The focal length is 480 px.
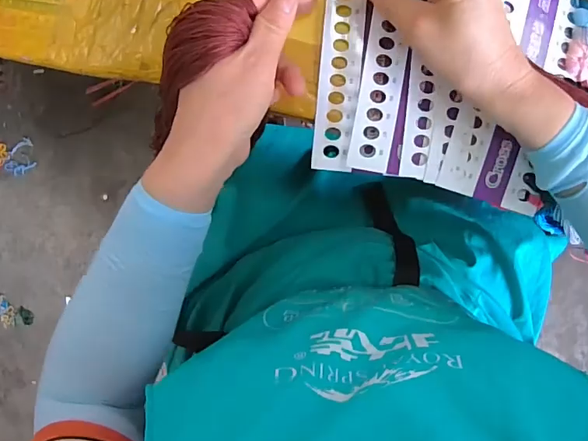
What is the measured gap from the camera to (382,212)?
537 mm

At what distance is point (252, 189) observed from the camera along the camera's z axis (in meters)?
0.510

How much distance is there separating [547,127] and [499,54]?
5.4 centimetres

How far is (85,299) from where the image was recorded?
0.988 ft

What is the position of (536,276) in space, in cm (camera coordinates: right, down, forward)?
(26.7, 6.8, 48.5)

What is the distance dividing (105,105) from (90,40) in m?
0.726

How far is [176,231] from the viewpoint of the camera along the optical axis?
1.010 feet

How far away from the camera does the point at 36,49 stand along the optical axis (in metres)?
0.338

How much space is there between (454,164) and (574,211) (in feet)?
0.324

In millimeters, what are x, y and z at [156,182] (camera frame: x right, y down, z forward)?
(-83, -22, 280)

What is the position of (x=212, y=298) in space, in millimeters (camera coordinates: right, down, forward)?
(-82, 79, 475)

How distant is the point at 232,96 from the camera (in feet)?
0.886

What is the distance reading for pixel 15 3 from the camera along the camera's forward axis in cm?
33.2

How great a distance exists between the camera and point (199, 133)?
271mm

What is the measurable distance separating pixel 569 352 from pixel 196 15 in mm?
1271

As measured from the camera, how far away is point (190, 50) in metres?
0.269
